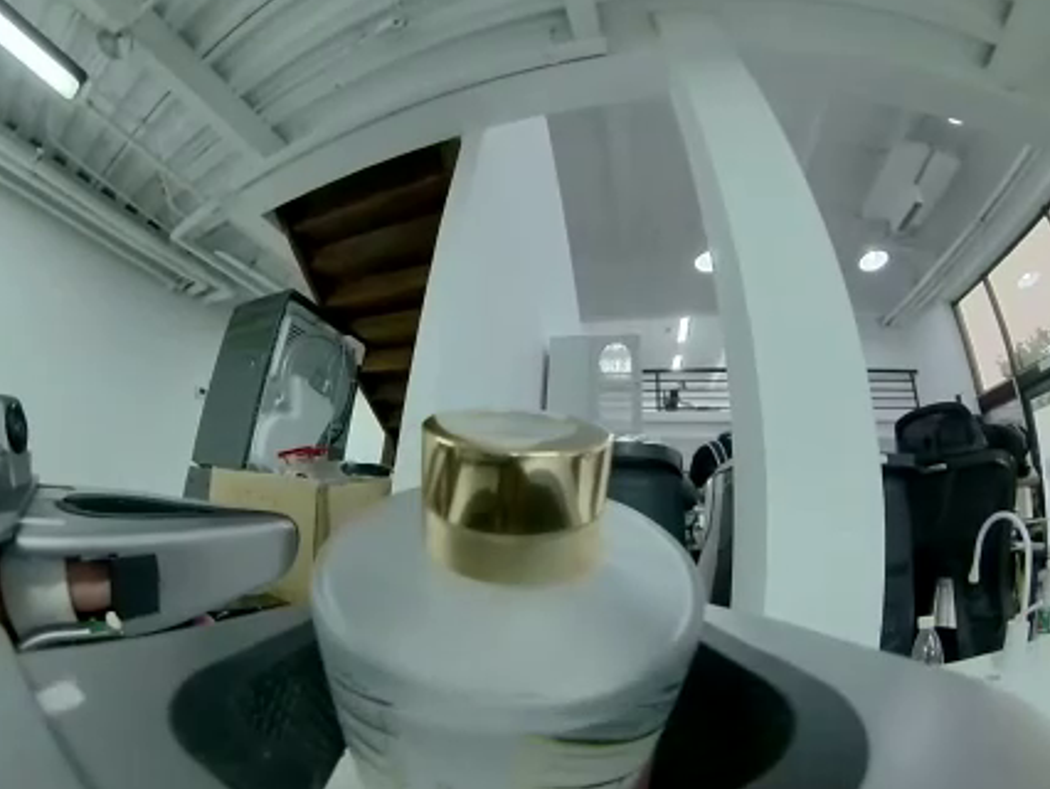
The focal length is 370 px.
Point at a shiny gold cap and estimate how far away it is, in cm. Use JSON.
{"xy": [513, 484], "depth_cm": 5.4}
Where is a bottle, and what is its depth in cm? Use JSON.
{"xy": [506, 625], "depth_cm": 5.3}
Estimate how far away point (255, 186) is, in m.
1.577
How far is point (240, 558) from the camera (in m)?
0.100
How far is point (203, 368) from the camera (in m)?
2.670
